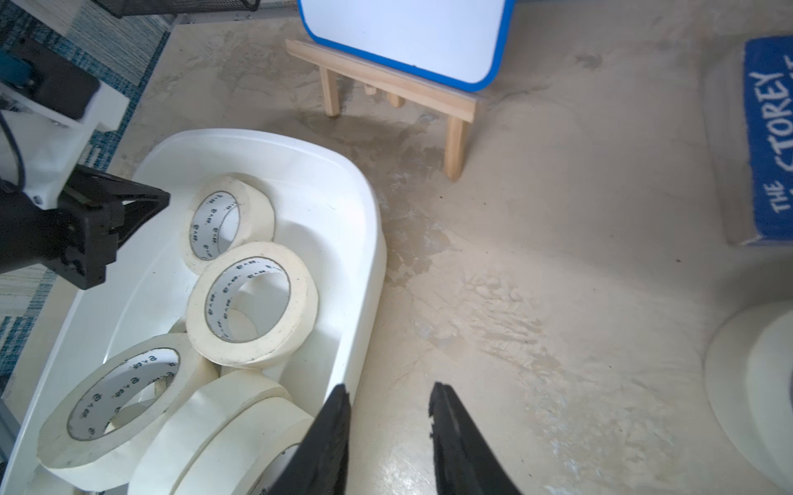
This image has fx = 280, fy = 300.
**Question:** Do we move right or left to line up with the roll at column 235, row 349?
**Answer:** left

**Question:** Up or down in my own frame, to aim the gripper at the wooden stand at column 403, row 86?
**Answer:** up

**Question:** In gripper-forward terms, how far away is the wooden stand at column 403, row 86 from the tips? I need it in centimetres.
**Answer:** around 19.5 cm

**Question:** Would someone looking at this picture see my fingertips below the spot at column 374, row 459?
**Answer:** no

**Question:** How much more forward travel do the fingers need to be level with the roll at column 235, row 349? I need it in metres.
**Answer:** around 0.120 m

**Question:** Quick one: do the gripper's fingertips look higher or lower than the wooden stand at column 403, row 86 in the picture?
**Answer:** lower

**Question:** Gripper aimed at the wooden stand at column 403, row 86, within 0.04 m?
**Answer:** no

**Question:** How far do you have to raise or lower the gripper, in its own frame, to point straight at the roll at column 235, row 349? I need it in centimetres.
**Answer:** down by 10.2 cm

